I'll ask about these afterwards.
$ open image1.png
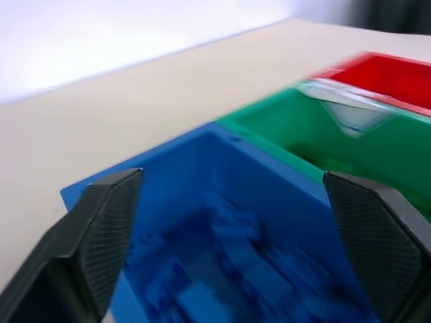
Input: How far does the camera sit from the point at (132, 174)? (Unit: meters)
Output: roughly 0.091 meters
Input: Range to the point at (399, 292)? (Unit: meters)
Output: roughly 0.063 meters
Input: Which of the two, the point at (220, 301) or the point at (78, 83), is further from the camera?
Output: the point at (78, 83)
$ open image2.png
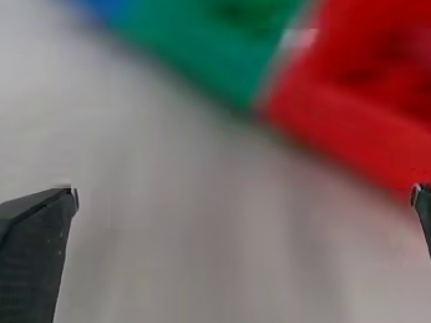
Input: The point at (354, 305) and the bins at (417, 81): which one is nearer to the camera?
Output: the point at (354, 305)
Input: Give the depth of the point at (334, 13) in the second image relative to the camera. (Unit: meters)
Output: roughly 0.218 meters
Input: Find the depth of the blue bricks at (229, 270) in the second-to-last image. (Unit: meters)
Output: roughly 0.184 meters
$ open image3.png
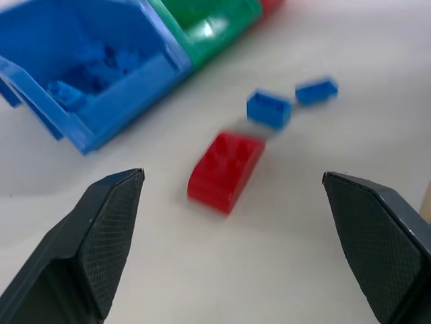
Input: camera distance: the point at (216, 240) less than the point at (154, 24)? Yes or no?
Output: yes
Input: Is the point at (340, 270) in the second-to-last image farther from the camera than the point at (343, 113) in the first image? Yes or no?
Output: no
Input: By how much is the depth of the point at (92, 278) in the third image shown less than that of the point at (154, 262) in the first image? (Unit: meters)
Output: 0.125 meters
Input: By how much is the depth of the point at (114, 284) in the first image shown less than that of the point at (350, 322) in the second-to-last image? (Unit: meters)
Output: 0.097 meters
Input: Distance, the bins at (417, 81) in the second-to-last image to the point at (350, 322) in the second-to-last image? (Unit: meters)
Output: roughly 0.130 meters
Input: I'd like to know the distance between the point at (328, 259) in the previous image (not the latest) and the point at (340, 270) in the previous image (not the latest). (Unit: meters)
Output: roughly 0.007 meters
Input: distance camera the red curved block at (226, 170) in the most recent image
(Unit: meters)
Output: roughly 0.177 meters
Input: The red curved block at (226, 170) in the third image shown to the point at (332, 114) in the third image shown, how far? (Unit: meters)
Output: roughly 0.107 meters
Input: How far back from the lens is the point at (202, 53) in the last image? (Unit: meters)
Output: roughly 0.253 meters
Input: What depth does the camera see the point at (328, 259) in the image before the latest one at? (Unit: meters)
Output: roughly 0.194 meters
